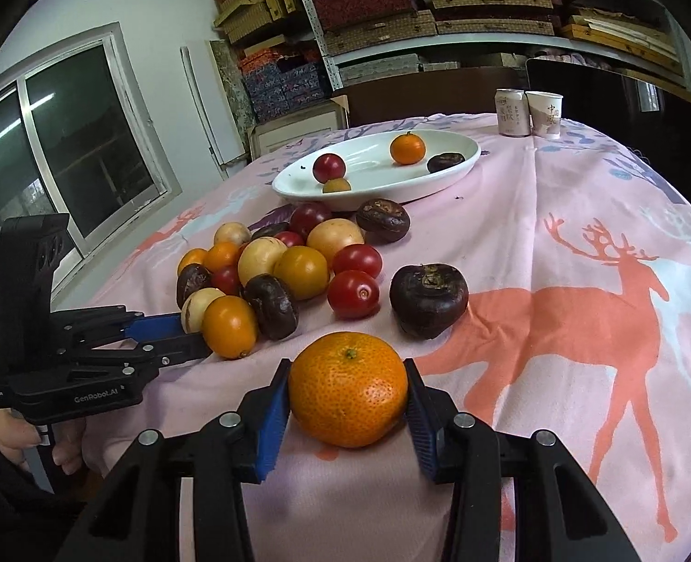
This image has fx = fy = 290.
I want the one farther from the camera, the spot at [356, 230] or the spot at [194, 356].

the spot at [356, 230]

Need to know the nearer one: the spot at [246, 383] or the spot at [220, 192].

the spot at [246, 383]

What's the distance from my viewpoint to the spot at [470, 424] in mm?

69 mm

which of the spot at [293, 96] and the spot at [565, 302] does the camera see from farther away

the spot at [293, 96]

